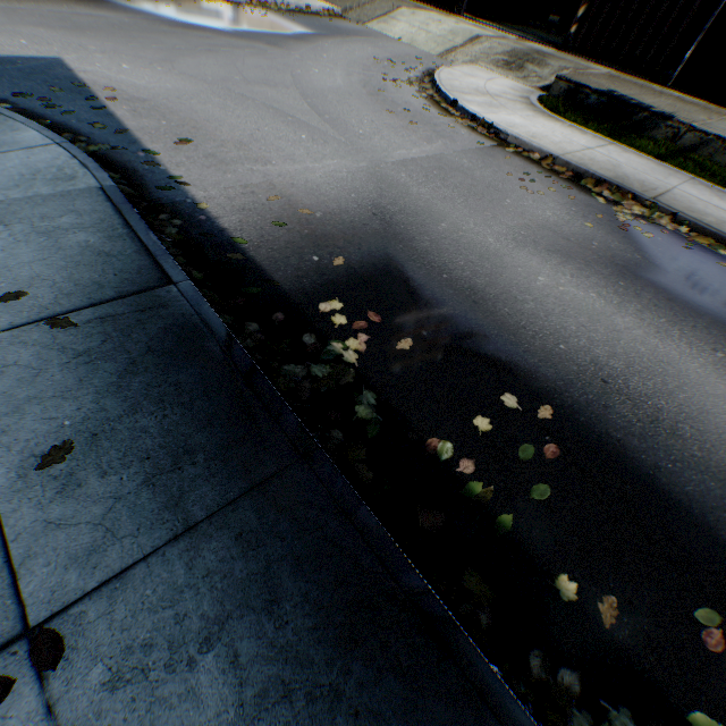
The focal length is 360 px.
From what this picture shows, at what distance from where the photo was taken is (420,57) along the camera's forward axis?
12.8 meters

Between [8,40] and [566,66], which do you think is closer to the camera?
[8,40]

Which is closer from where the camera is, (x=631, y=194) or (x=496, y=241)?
(x=496, y=241)

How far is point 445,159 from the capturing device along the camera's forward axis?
6.55 m

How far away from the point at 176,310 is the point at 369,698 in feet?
8.72

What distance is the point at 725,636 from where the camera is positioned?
7.04 ft

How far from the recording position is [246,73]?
7.88 metres

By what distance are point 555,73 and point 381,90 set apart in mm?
7443

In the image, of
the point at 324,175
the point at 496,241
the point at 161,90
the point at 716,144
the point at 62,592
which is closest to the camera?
the point at 62,592

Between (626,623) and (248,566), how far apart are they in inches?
85.4

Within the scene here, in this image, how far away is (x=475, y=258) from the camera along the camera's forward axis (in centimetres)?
448

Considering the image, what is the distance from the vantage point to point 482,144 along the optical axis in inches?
294

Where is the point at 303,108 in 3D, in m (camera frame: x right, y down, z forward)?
(-1.15, -4.92, 7.02)

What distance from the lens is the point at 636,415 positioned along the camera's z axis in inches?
126

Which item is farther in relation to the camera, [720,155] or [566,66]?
[566,66]

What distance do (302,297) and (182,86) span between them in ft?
20.0

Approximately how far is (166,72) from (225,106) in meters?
1.87

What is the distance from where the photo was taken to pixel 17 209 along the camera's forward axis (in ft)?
10.6

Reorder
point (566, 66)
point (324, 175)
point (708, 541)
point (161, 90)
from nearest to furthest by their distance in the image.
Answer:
point (708, 541)
point (324, 175)
point (161, 90)
point (566, 66)

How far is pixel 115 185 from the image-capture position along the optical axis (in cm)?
377

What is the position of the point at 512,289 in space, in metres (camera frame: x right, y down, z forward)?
(1.71, -0.84, 4.16)

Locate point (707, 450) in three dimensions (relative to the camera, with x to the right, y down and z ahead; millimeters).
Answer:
(2918, 745, 3076)

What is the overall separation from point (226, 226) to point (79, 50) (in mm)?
6622
